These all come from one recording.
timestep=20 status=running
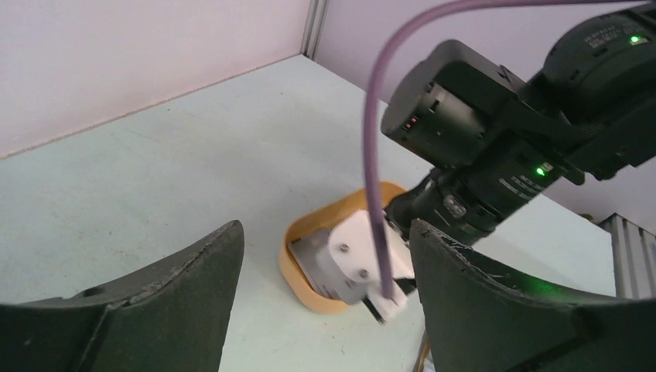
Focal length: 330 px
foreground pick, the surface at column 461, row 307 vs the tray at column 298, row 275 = The surface at column 461, row 307
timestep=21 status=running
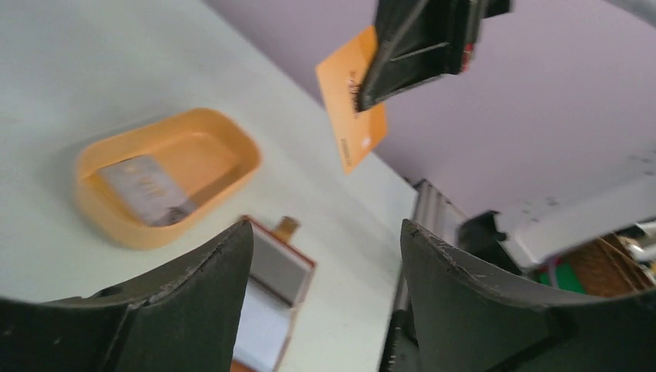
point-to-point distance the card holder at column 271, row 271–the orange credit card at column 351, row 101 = 8 inches
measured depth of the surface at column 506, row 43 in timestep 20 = 23 inches
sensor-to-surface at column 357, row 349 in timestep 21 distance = 14 inches
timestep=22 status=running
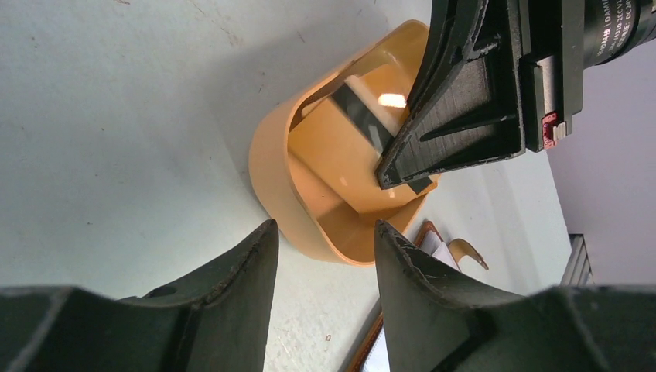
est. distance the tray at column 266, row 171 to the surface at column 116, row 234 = 3 inches
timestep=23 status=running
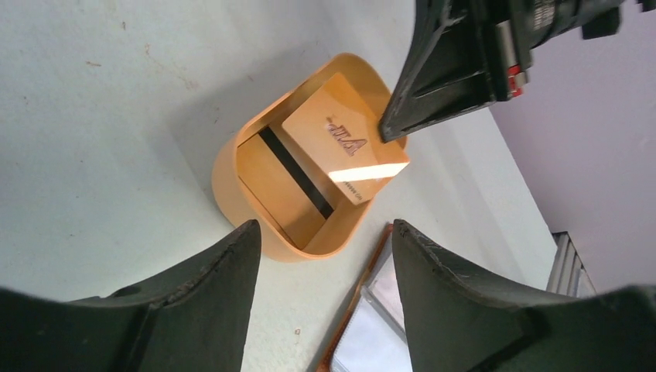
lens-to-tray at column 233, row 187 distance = 8 inches
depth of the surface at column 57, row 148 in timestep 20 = 16 inches
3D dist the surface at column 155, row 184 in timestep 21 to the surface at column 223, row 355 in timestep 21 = 11 inches
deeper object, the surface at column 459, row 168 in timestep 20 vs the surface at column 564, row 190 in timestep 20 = The surface at column 564, row 190 in timestep 20
